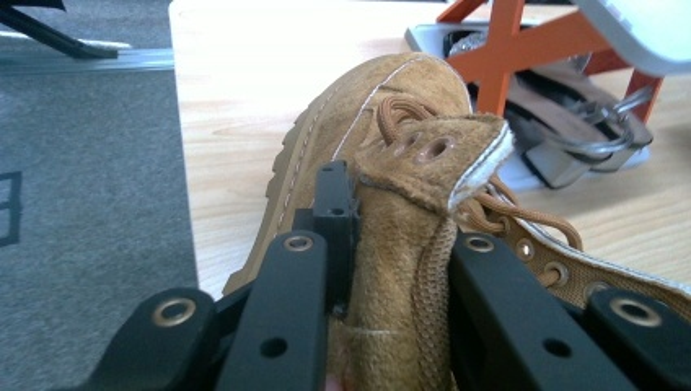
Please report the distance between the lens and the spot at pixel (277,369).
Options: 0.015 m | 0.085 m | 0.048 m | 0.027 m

0.048 m

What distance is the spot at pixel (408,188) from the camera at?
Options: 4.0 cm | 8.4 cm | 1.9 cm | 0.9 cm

8.4 cm

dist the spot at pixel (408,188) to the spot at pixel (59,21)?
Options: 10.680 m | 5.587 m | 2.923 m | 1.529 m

1.529 m

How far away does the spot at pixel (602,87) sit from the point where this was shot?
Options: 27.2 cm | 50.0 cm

50.0 cm

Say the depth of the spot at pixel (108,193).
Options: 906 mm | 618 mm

906 mm

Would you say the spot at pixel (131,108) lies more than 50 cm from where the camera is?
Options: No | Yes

Yes

